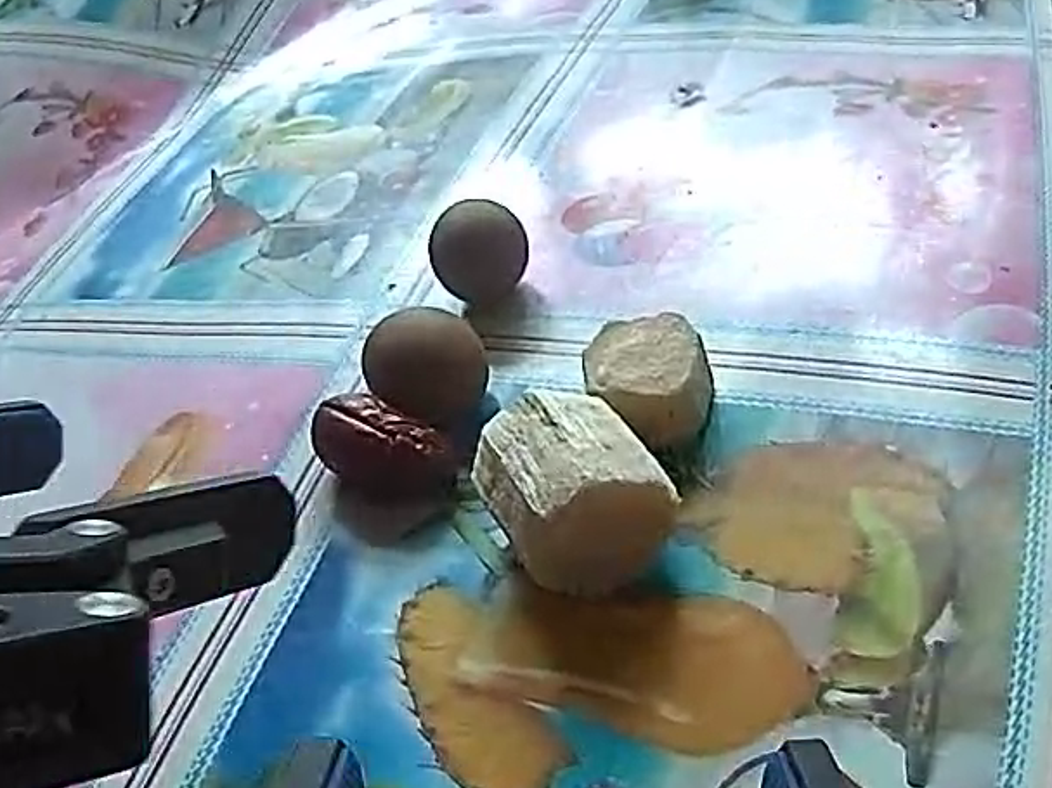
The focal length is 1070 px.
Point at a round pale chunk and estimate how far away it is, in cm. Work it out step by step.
Pixel: (649, 374)
Edge pixels: (605, 324), (708, 422)
Size in pixels = √((708 - 605)² + (422 - 324)²) = 142 px
True size ≈ 2.8 cm
Distance = focal length · true size / size in pixels = 1070 · 2.8 / 142 = 21.1 cm
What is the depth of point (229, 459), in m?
0.228
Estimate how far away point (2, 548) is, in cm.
11.6
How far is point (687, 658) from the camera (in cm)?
17.1
